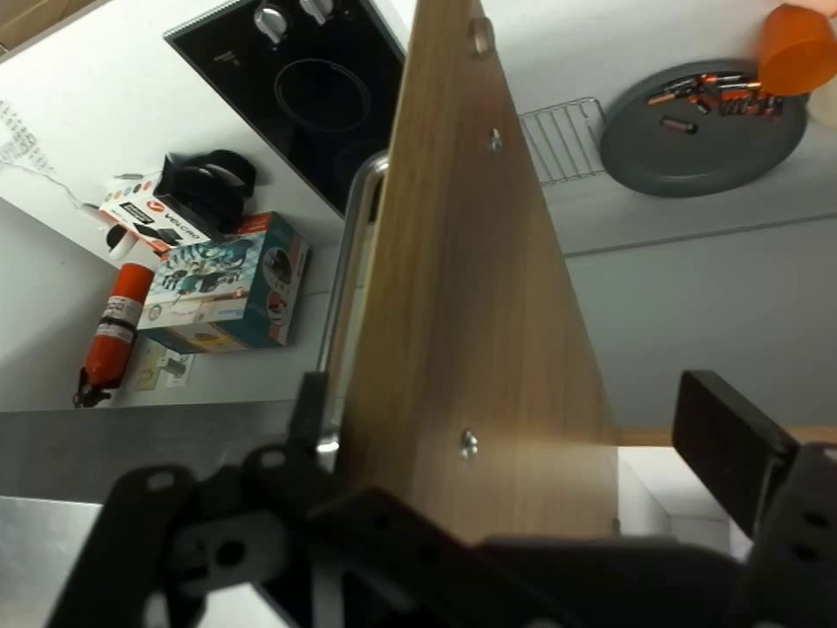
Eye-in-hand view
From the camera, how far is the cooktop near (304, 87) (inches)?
37.1 inches
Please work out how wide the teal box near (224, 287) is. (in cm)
22.8 centimetres
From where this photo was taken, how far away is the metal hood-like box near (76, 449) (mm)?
552 millimetres
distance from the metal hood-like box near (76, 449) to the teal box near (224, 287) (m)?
0.723 metres
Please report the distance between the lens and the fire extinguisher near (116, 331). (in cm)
145.5 centimetres
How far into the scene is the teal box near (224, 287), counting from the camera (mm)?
1254 millimetres
